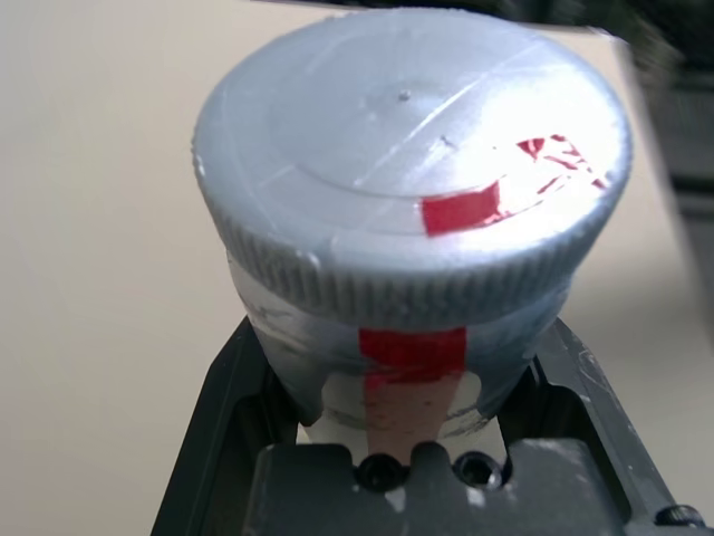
Input: How much more remote from the camera is pixel (119, 386) than the cap at (412, 168)? Measure in inches. Leave out the unit.
Output: 8.0
Input: How much more remote from the camera is pixel (28, 456) than pixel (263, 120)? Measure in inches. Leave out the unit.
Output: 6.7
Input: Depth estimate for pixel (452, 201), please. Measure in inches. Leave out the unit.
Output: 2.1
Input: what is distance between pixel (519, 51) and the cap at (412, 168)
Measure in inches. Leave out the unit.
Output: 1.2
Input: Quick one: depth of pixel (519, 51)? Measure in inches. Leave out the unit.
Output: 2.6
Input: What distance is pixel (437, 51) from the camera at? Measure in inches. Leave out the unit.
Output: 2.7
